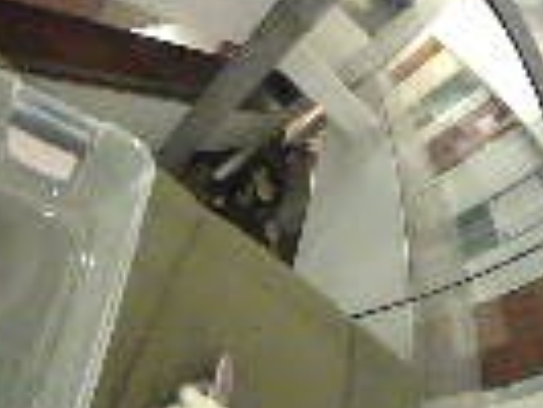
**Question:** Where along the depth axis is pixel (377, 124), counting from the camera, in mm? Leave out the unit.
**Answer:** 5258

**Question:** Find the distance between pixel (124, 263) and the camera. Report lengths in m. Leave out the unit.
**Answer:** 0.290

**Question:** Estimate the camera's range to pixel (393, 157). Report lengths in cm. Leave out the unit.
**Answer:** 436.3

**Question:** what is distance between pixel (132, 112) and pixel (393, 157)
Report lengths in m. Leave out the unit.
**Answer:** 4.066

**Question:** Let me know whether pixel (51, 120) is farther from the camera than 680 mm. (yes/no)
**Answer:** no

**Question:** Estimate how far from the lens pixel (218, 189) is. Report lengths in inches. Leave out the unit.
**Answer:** 256.0

